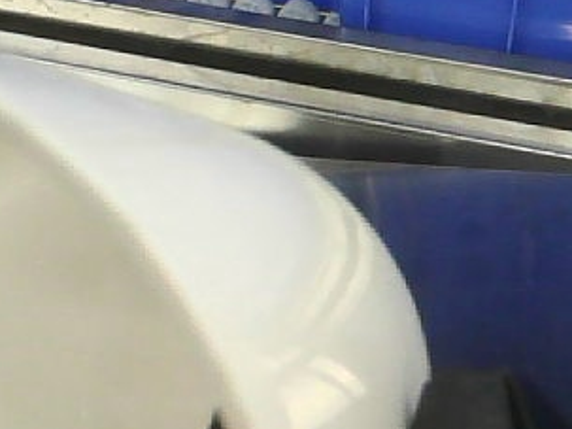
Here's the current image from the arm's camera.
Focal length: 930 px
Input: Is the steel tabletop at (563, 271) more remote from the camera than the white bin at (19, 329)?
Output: yes
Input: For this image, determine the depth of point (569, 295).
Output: I'd say 19.2 inches.
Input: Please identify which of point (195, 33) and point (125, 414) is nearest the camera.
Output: Looks like point (125, 414).
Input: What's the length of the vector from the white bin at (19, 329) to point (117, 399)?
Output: My estimate is 0.8 inches.
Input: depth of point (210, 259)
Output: The depth is 3.6 inches.
